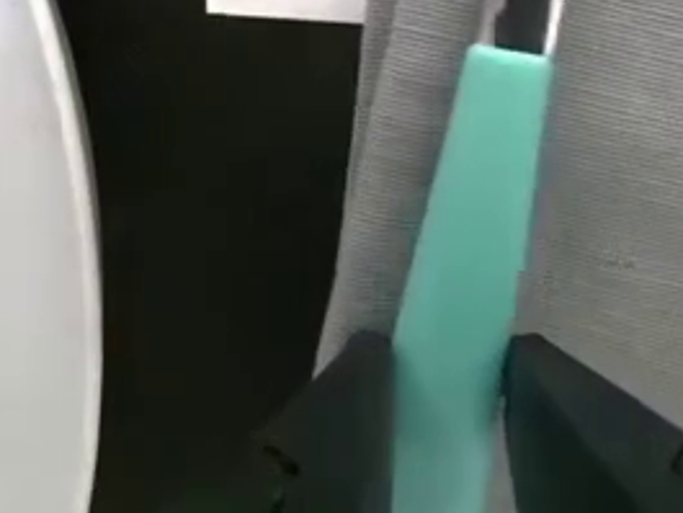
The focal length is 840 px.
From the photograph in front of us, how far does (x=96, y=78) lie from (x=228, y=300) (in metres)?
0.04

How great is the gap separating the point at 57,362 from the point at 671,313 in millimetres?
87

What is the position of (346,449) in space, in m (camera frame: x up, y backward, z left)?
(-0.017, -0.074, -0.001)

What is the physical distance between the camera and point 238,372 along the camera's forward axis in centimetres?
12.8

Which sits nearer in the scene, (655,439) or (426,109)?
(655,439)

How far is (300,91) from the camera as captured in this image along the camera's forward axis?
11.4 centimetres

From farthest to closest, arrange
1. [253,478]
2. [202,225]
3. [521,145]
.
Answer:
[202,225]
[521,145]
[253,478]

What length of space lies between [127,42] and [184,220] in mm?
26

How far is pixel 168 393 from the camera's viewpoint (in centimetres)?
13.1

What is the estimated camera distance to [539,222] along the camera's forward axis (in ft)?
0.36

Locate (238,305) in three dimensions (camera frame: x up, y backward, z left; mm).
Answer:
(-7, -125, 15)

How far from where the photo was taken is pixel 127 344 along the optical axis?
13.0 centimetres

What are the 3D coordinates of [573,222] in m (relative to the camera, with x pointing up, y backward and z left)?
(0.005, -0.110, -0.031)

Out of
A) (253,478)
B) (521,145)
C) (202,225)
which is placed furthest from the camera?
(202,225)

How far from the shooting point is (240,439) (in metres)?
0.13

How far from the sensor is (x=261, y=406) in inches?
5.06

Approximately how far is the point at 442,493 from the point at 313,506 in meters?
0.05

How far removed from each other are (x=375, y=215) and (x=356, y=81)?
0.02m

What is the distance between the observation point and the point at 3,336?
12.4 cm

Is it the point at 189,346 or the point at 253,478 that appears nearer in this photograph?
the point at 253,478

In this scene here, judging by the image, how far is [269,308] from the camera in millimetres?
124
